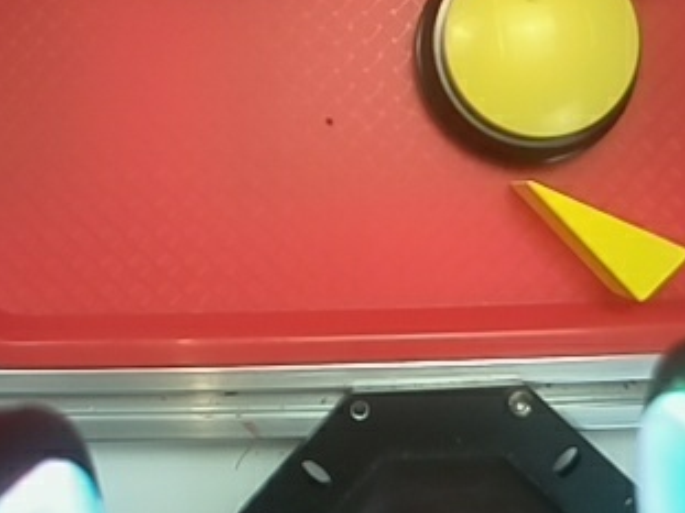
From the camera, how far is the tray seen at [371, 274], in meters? 0.287 m
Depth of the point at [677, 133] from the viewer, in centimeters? 28.4 cm
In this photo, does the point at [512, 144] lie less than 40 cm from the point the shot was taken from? yes
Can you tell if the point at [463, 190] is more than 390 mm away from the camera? no
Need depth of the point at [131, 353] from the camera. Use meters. 0.283 m
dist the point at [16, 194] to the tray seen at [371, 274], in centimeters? 14.4 cm
